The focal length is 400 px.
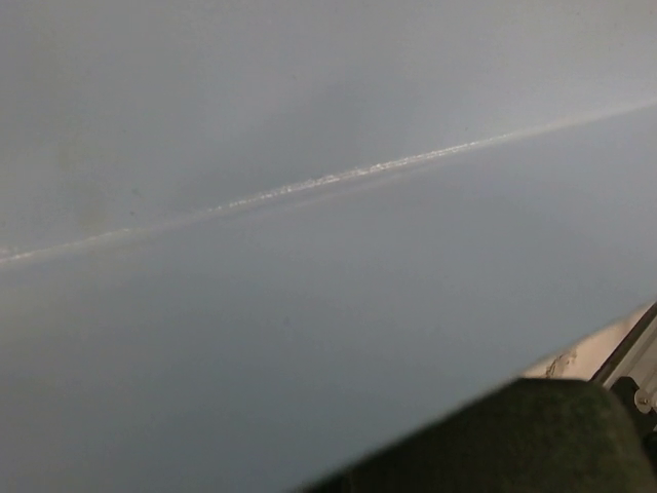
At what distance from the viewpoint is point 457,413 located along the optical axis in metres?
0.03

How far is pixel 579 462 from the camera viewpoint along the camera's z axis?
33 millimetres

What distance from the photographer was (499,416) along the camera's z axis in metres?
0.03

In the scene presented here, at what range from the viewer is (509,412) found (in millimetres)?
33

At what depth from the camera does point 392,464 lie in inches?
1.27

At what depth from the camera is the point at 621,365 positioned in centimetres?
53.5

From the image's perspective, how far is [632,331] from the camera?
1.823ft

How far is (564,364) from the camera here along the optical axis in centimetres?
49.7

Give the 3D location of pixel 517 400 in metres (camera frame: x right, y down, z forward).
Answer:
(0.016, 0.013, 0.034)

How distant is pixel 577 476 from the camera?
0.106 feet
